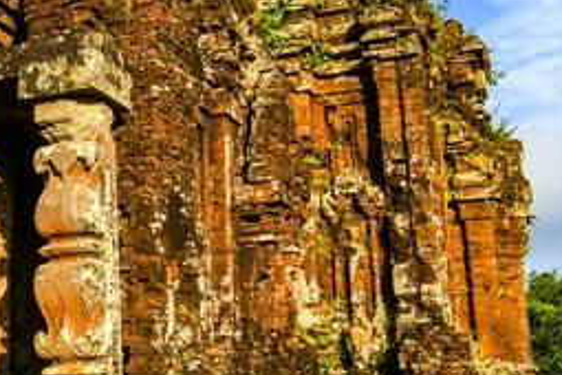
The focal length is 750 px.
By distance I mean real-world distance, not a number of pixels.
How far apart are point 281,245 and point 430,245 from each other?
103 inches

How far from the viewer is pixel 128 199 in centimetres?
621

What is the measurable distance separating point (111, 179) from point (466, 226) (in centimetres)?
786

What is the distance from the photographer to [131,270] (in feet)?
20.0

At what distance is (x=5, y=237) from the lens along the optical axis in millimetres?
7155

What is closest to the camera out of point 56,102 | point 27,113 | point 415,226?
point 56,102

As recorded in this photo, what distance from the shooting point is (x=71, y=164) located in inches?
216

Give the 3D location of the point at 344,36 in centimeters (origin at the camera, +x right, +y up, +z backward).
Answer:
(83, 206, -1067)

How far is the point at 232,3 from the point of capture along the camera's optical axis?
7923mm

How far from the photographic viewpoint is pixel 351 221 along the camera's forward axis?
403 inches

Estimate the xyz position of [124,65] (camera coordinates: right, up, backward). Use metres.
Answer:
(-1.32, 1.04, -6.25)

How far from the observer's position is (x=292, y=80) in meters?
10.6

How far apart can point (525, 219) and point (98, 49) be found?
29.7ft

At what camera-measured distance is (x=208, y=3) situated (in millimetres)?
7598

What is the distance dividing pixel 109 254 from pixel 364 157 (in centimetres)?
558

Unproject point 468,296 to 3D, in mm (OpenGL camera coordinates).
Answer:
(2771, -1659, -12199)

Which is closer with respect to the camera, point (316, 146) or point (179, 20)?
point (179, 20)

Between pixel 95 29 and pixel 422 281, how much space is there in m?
5.15

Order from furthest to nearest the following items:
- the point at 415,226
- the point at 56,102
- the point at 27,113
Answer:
the point at 415,226, the point at 27,113, the point at 56,102

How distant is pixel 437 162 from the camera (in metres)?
10.8

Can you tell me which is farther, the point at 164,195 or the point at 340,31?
the point at 340,31

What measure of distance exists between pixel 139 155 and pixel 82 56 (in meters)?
1.06

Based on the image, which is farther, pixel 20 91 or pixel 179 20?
pixel 179 20
